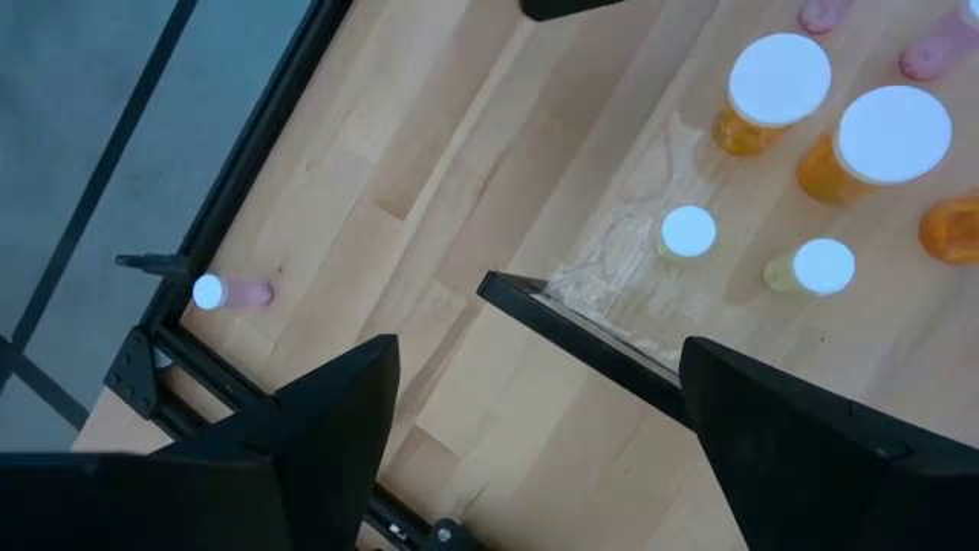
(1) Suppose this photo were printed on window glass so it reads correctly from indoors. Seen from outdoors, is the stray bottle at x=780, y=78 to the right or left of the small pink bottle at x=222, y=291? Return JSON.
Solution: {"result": "left"}
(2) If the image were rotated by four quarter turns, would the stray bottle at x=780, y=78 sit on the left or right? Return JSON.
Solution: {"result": "right"}
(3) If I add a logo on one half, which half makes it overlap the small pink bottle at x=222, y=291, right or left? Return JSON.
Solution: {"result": "left"}
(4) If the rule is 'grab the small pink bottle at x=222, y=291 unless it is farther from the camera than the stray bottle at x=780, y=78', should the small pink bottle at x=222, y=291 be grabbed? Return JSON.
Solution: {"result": "no"}
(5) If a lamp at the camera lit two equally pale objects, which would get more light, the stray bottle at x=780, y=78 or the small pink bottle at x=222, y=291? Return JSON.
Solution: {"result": "the stray bottle"}
